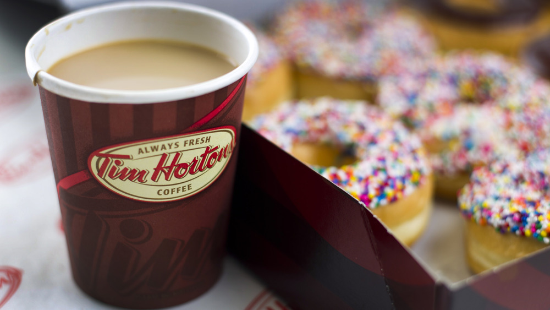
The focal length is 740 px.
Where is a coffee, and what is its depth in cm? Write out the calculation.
Position in the image: (143, 66)
Edges: (47, 71), (232, 63)
Size in the image = sqrt((232 - 47)^2 + (71 - 63)^2) = 185 px
True size ≈ 6.9 cm
Depth = focal length * true size / size in the image = 740 * 6.9 / 185 = 27.6 cm
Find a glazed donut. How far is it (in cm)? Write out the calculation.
Position in the image: (370, 152)
Edges: (281, 105), (429, 205)
Size in the image = sqrt((429 - 281)^2 + (205 - 105)^2) = 179 px
True size ≈ 8.2 cm
Depth = focal length * true size / size in the image = 740 * 8.2 / 179 = 33.9 cm
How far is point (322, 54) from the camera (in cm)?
43.3
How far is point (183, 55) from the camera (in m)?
0.285
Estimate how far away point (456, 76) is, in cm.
41.1
